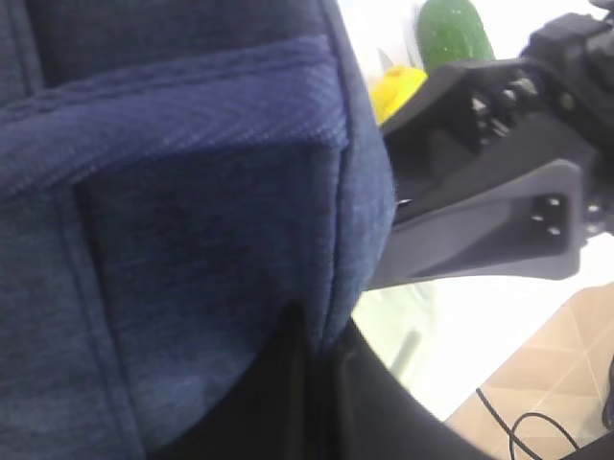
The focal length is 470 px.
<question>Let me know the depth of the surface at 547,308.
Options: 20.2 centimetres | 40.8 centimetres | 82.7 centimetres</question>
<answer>40.8 centimetres</answer>
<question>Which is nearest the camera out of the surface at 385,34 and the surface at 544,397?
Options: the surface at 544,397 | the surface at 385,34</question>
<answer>the surface at 385,34</answer>
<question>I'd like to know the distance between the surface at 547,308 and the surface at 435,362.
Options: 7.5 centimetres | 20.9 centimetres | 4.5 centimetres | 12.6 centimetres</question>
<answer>12.6 centimetres</answer>
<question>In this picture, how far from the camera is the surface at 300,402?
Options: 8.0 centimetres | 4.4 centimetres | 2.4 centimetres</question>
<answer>8.0 centimetres</answer>
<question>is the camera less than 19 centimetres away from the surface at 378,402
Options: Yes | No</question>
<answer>Yes</answer>
